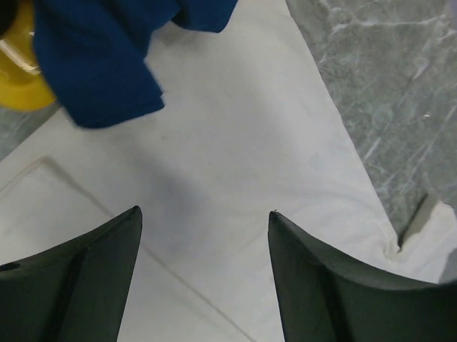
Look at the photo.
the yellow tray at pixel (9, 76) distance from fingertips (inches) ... 4.4
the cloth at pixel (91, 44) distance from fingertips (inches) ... 3.8
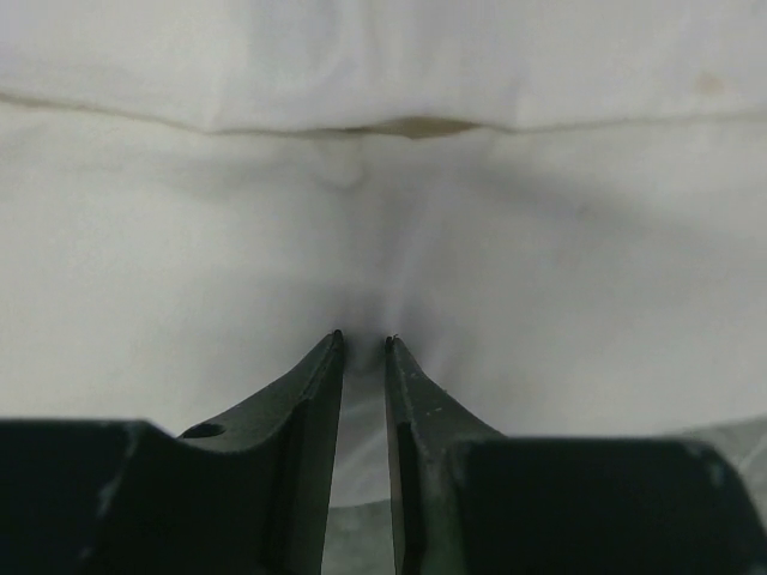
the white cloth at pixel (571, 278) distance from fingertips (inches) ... 3.1
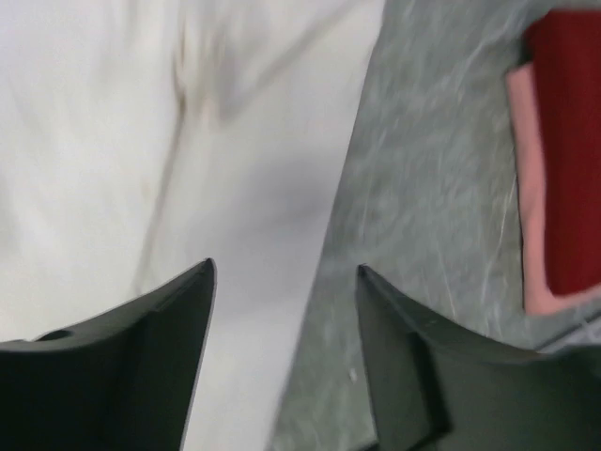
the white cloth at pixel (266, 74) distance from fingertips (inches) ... 6.7
